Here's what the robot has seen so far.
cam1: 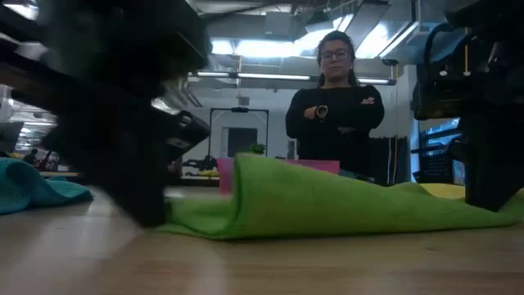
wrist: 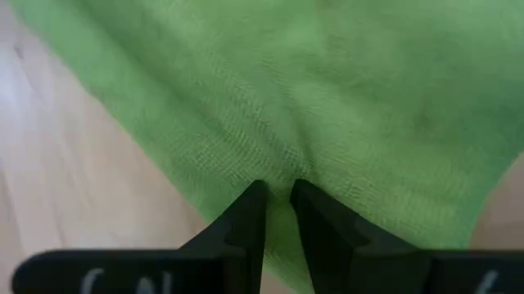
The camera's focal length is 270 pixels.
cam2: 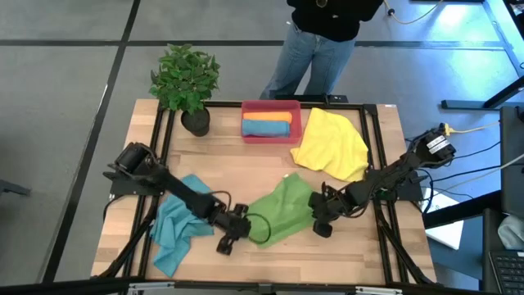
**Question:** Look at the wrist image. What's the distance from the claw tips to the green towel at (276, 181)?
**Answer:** 0.3 inches

